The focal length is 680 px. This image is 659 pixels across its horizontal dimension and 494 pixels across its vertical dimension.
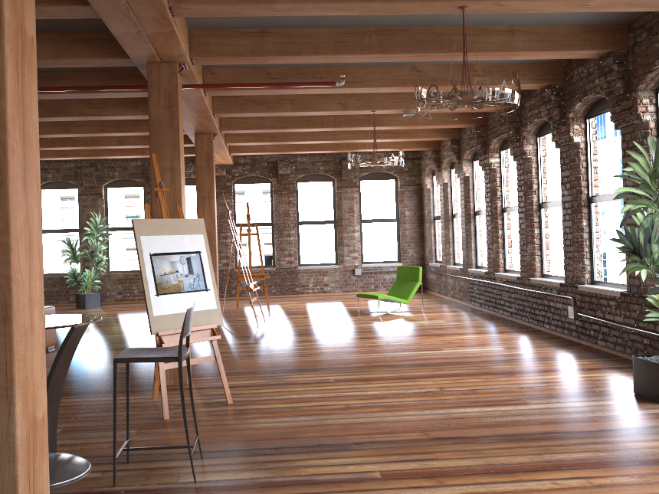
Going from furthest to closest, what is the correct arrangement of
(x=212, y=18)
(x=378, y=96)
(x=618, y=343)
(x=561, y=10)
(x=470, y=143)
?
(x=470, y=143)
(x=378, y=96)
(x=618, y=343)
(x=212, y=18)
(x=561, y=10)

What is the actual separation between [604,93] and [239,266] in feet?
26.9

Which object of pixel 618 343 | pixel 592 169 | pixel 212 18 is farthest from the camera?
pixel 592 169

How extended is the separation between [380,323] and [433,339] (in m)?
1.82

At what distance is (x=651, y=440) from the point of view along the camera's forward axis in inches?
174

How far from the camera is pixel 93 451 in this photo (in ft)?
14.7

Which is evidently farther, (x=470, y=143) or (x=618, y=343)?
(x=470, y=143)

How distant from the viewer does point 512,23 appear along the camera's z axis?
6636 mm

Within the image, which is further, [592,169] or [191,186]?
[191,186]

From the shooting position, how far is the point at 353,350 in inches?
320

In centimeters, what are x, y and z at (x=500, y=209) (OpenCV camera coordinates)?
(278, -61, 1112)

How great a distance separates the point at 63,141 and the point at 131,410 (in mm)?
7860

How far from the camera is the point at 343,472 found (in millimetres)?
3970

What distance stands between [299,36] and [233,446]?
392cm

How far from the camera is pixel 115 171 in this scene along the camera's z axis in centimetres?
1532

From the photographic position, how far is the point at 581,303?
8.15m

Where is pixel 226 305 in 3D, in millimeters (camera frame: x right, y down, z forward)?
(-2137, 1221, 14044)

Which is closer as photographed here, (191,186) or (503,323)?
(503,323)

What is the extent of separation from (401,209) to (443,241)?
2.05 meters

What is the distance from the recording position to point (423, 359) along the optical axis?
7422 millimetres

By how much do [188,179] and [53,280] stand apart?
3812 millimetres

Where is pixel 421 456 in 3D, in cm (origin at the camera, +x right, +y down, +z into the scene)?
(56, 128, 422)

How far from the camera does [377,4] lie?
515 centimetres
